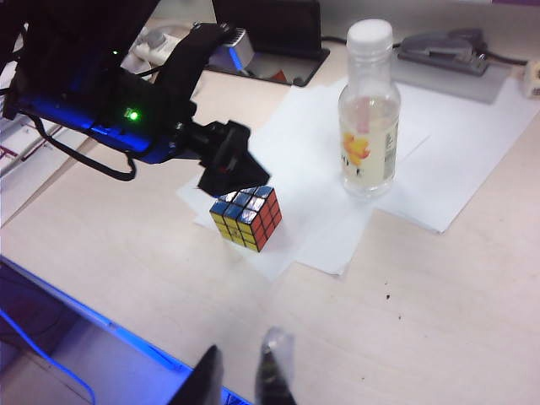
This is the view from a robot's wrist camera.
the surface at [424, 56] ↔ the surface at [368, 247] distance - 0.358 m
camera-nearest of the surface at [20, 388] and the surface at [299, 245] - The surface at [299, 245]
distance camera to the surface at [248, 104] - 0.646 m
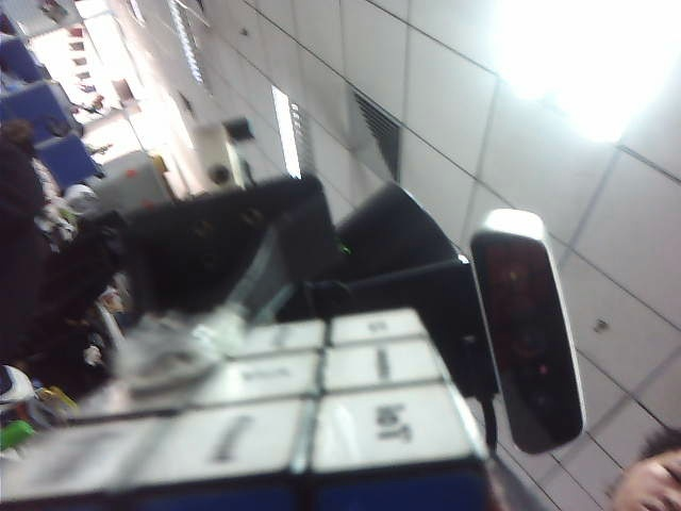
the surface at [514, 408] ↔ the surface at [399, 70] distance - 2.531 m
camera-nearest of the surface at [106, 76] and the surface at [399, 70] - The surface at [399, 70]
distance camera to the surface at [281, 115] - 3.859 m
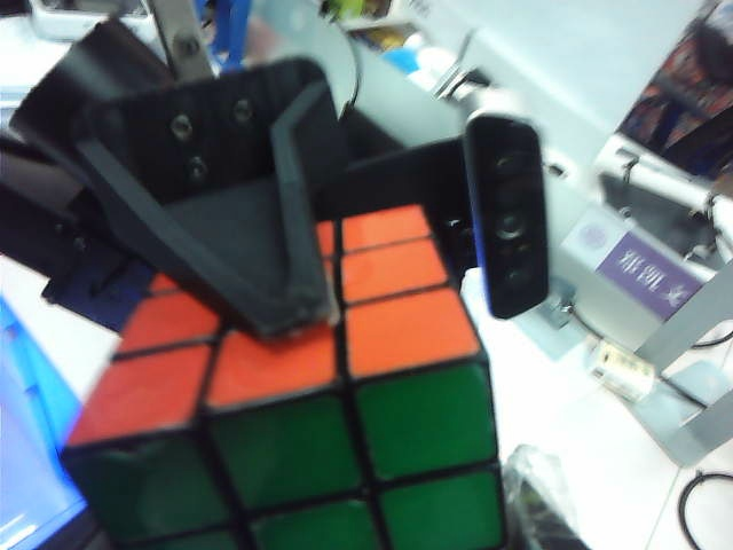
the surface at [601, 257] ↔ the surface at [67, 299] distance - 0.664 m
camera-nearest of the surface at [399, 418] and the surface at [379, 18] - The surface at [399, 418]
distance camera to the surface at [67, 299] - 0.265 m
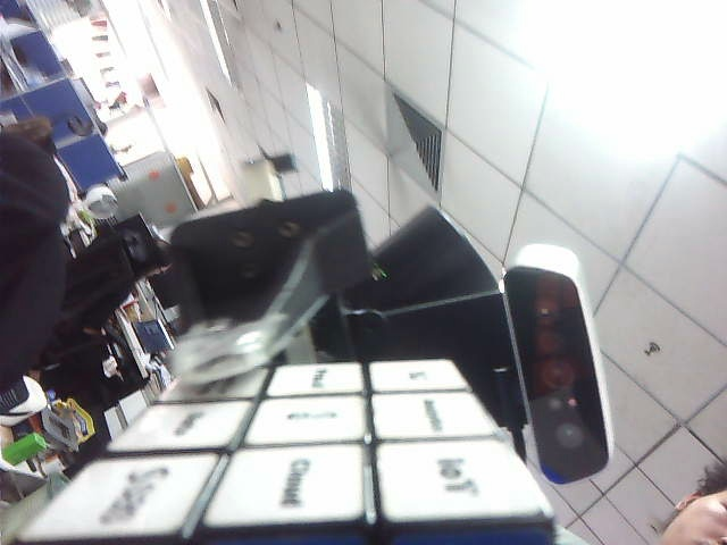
the surface at [394, 512] ↔ the surface at [354, 184] distance - 3.906 m
camera-nearest of the surface at [394, 512] and the surface at [354, 184] - The surface at [394, 512]
distance camera to the surface at [582, 387] - 0.170 m
